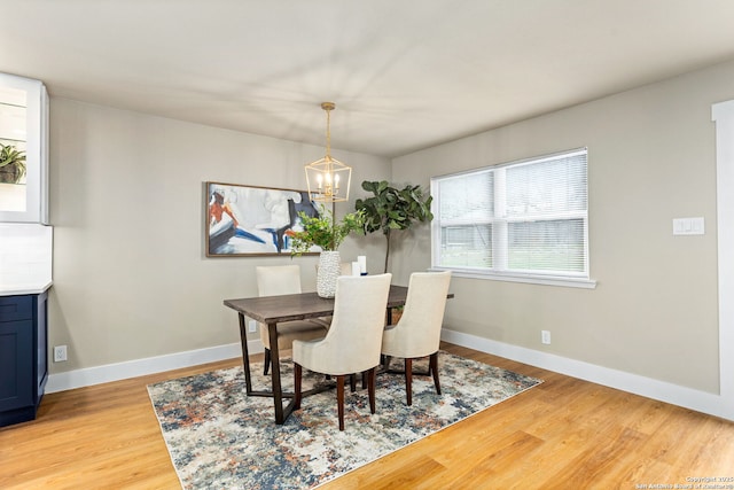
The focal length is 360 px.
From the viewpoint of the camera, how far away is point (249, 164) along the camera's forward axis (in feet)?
13.2

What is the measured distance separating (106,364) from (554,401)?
3752 mm

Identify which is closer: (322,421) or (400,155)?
(322,421)

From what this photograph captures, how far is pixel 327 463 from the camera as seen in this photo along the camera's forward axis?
198 cm

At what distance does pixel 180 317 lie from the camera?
360 cm

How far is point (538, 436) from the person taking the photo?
7.41 ft

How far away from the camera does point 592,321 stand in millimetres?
3156

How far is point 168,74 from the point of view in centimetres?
261

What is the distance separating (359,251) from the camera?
16.3ft

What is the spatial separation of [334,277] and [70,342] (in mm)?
2326

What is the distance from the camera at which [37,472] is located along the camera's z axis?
76.6 inches

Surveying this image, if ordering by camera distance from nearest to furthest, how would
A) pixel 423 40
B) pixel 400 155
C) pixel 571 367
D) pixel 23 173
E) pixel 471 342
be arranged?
pixel 423 40
pixel 23 173
pixel 571 367
pixel 471 342
pixel 400 155

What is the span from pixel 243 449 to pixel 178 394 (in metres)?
1.11

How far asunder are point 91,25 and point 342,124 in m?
2.12

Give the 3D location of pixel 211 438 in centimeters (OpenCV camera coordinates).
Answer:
(-96, 119, 224)

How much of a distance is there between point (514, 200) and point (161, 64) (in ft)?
10.9

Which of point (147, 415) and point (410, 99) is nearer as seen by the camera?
point (147, 415)

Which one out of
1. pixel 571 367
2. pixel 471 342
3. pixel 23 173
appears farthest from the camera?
pixel 471 342

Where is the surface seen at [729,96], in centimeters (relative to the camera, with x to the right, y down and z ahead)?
(245, -100, 246)

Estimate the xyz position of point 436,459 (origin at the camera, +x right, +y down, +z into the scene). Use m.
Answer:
(0.39, 1.20, 2.03)

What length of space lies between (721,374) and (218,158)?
4.56 meters

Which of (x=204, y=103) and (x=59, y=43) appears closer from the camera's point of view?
(x=59, y=43)

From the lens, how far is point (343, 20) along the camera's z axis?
6.59 ft
